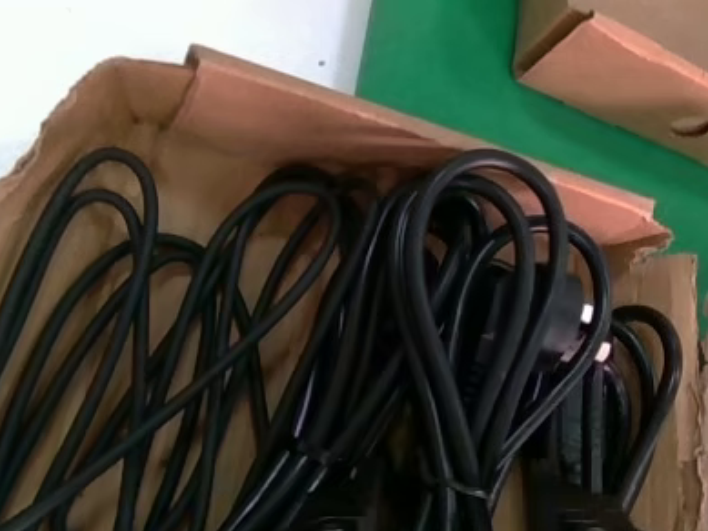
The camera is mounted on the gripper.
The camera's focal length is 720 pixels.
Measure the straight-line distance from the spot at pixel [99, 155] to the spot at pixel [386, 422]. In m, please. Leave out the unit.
0.118

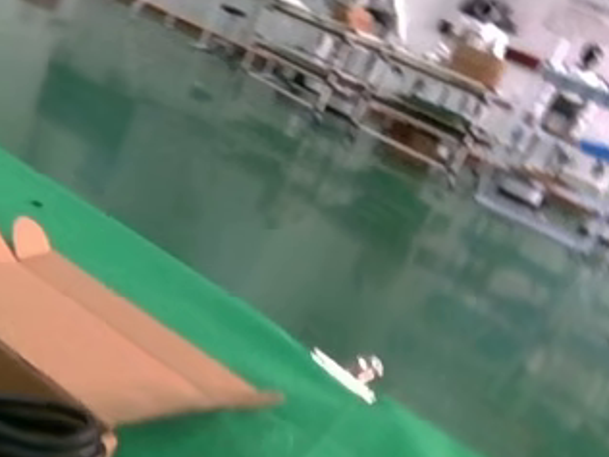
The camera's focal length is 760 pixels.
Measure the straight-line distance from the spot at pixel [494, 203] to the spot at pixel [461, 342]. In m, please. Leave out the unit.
2.345

